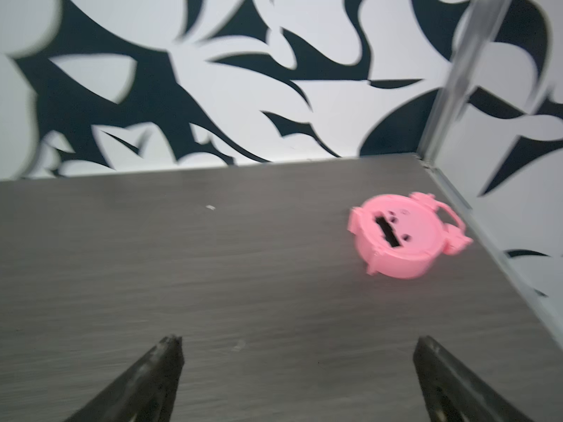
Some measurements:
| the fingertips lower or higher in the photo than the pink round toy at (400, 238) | lower |
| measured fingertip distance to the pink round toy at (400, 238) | 22 cm |
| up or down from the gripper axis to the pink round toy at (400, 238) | down |
